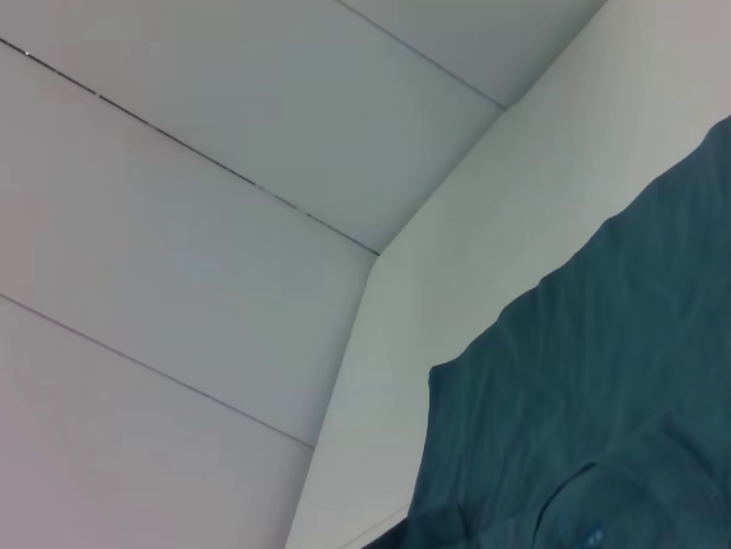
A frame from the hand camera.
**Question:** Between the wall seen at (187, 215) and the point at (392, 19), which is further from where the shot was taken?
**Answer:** The wall seen at (187, 215).

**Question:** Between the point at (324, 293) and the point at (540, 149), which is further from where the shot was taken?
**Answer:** The point at (324, 293).

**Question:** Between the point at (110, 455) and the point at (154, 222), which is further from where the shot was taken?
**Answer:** The point at (154, 222).

